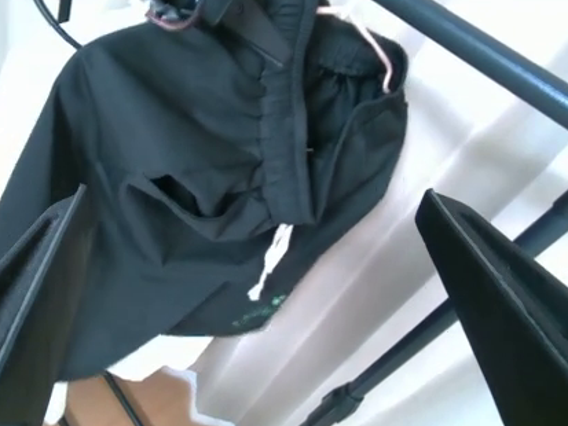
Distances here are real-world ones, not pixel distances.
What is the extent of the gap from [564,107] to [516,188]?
23.6cm

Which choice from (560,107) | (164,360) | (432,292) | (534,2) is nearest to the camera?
(560,107)

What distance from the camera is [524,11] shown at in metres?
0.534

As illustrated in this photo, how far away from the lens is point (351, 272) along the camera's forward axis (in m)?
0.837

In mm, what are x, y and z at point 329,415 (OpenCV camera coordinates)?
(51, 232, 510)

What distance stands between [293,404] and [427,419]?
11.59 inches

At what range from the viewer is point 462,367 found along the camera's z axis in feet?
2.428

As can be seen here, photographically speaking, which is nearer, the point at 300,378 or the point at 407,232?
the point at 407,232

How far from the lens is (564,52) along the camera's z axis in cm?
52.3

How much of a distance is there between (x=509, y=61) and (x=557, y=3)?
8.90 inches

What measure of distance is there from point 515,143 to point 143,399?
1.119m

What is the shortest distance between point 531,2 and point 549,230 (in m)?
0.333

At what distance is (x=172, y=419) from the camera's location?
1219 mm

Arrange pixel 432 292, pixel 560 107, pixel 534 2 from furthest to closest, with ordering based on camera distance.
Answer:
pixel 432 292 → pixel 534 2 → pixel 560 107

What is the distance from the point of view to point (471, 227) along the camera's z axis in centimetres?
12.4

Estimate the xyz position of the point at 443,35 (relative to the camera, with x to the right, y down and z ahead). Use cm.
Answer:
(12.7, -14.4, 37.9)

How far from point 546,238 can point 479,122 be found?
32.2 centimetres

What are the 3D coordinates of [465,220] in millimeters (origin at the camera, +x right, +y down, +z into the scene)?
(47, 2, 124)

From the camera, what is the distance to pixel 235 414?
1.220 metres

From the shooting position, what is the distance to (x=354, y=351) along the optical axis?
0.801 m

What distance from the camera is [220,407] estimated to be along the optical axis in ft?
3.971

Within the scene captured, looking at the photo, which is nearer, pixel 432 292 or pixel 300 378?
pixel 432 292
